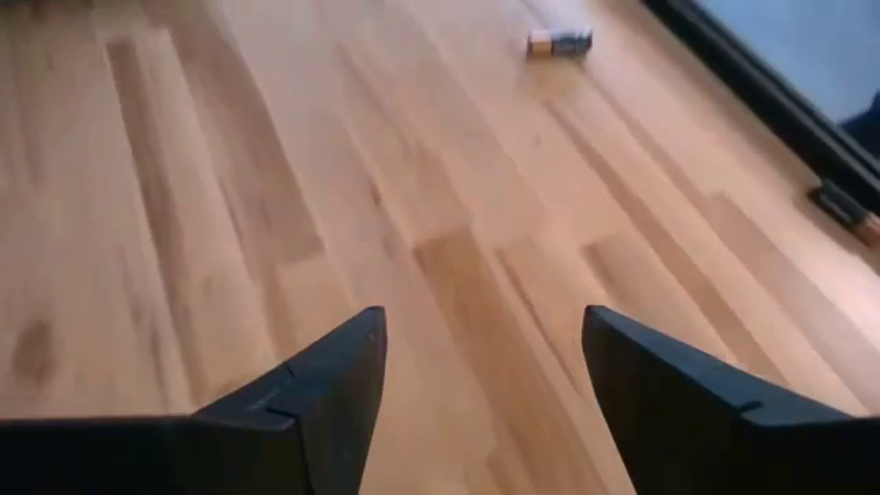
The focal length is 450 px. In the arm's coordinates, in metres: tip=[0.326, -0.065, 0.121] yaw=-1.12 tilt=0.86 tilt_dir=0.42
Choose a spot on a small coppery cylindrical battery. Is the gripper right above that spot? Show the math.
Small coppery cylindrical battery: at (552, 41)
Going straight down, the gripper lands at: (460, 407)
Offset right in the picture ≈ 0.072 m
Offset up in the picture ≈ 0.261 m
Picture right, in the arm's axes = (cos(yaw), sin(yaw)) = (cos(-1.12), sin(-1.12)) = (0.436, -0.900)
Picture up, in the arm's axes = (-sin(yaw), cos(yaw)) = (0.900, 0.436)
Move = offset right · picture right + offset up · picture up = 0.072 · (0.436, -0.900) + 0.261 · (0.900, 0.436) = (0.266, 0.049) m
Target = tip + move = (0.326, -0.065) + (0.266, 0.049) = (0.592, -0.016) m
Length of the move = √(0.266² + 0.049²) = 0.270 m
Lined up (within 0.02 m)? 0.270 ≥ 0.02, so no
